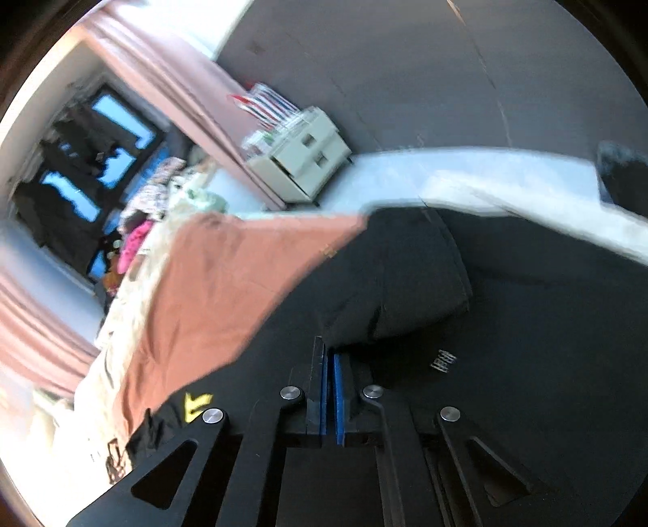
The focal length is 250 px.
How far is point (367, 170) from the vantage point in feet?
3.864

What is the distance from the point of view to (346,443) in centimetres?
6.5

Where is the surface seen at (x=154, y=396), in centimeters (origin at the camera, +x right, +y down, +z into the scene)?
(-45.8, 30.9, 49.6)

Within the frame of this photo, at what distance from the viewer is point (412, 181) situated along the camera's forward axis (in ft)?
3.051

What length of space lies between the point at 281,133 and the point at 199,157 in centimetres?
73.0

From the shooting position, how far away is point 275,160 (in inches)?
40.66

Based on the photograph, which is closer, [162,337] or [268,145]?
[162,337]

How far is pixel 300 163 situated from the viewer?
1.085 metres

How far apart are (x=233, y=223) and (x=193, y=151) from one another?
4.110 ft

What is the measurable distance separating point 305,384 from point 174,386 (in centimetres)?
50.8

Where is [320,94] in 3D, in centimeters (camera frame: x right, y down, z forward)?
(-3.6, -92.9, 100.7)

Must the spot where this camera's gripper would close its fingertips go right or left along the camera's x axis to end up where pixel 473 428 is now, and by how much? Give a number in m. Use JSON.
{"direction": "right", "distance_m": 0.043}

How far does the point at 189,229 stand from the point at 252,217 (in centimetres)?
20.1

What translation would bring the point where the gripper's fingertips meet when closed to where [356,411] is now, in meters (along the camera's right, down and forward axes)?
(0.008, 0.006, -0.056)

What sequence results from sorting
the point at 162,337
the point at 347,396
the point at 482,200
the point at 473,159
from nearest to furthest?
the point at 347,396 < the point at 162,337 < the point at 482,200 < the point at 473,159

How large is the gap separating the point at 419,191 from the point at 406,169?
0.621 ft

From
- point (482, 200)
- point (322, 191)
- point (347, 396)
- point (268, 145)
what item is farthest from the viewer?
point (322, 191)

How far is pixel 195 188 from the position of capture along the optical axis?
124.1 centimetres

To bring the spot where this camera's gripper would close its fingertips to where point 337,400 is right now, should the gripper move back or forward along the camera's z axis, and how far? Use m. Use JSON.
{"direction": "back", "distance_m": 0.050}

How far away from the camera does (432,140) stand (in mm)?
912

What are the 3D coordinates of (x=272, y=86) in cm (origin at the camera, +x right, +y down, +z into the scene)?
(-31.3, -109.4, 107.9)

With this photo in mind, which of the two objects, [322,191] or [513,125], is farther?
[322,191]

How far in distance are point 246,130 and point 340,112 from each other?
0.522 metres

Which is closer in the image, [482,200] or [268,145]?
[482,200]

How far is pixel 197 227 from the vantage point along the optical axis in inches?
24.56

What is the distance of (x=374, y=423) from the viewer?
2.68 inches

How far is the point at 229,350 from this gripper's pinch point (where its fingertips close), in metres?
0.282
